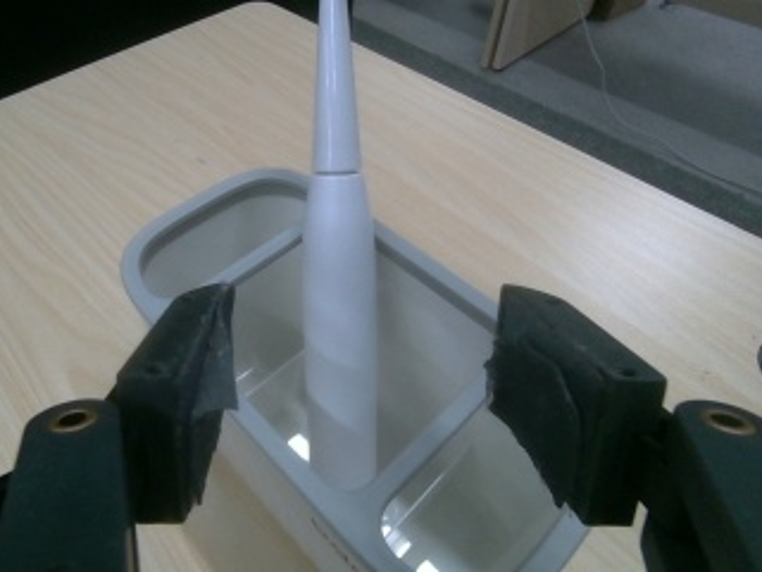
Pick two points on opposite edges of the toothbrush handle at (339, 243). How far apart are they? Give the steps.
Real size ≈ 2.1 cm
Edges: (304, 245), (373, 243)
Size in the image = √((373 - 304)² + (245 - 243)²) = 69 px
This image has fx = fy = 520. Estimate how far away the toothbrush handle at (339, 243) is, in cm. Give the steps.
Depth = focal length · real size / size in the image = 520 · 2.1 / 69 = 15.8 cm
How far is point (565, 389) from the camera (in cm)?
7.6
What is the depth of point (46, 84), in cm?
43.5
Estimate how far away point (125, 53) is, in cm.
46.4
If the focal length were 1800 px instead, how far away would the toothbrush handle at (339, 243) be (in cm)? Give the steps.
Depth = focal length · real size / size in the image = 1800 · 2.1 / 69 = 54.8 cm
